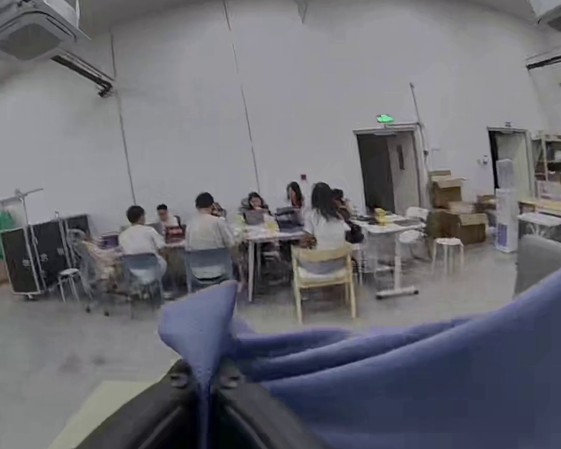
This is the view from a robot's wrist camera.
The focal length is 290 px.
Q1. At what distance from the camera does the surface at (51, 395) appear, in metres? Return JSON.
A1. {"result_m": 1.49}

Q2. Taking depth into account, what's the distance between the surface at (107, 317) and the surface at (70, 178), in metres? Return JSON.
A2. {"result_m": 4.11}

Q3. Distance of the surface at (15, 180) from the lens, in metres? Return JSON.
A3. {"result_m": 5.15}

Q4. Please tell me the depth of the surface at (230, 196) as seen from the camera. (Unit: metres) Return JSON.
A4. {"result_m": 5.73}

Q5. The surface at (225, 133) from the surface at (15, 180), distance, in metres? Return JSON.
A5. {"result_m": 5.47}

